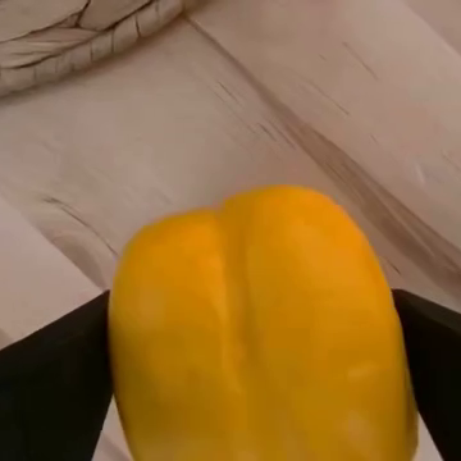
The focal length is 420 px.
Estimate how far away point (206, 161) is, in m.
0.14
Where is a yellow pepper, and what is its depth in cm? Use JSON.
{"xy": [260, 369], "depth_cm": 7.9}
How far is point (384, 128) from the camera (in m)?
0.13
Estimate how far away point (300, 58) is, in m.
0.13
